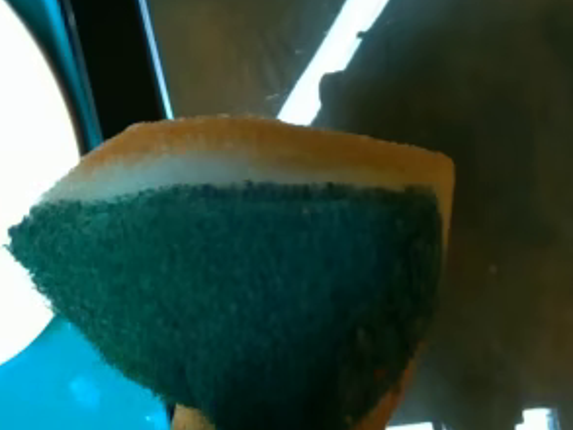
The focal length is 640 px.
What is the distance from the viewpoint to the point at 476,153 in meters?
0.223

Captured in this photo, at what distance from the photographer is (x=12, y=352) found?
25.8cm

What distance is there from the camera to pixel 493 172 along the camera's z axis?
223 mm

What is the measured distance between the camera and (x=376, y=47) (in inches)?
8.63

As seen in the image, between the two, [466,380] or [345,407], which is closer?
[345,407]

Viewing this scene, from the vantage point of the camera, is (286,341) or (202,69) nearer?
(286,341)

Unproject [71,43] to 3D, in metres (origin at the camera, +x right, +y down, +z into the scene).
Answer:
(-0.070, -0.056, 0.204)

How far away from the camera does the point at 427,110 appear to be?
0.222 meters

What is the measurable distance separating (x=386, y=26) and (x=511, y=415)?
6.01 inches

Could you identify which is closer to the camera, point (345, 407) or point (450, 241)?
point (345, 407)

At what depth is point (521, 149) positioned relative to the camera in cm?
22.0

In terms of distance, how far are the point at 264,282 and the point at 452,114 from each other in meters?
0.165

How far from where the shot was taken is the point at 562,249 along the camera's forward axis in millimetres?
225

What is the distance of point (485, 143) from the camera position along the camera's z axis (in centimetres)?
22.1

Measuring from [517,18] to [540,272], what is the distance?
8.9 cm

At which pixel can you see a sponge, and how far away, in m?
(241, 290), 0.073 m

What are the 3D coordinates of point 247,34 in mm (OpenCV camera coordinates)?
(-14, -64, 225)

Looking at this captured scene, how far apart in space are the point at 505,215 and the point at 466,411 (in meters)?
0.079
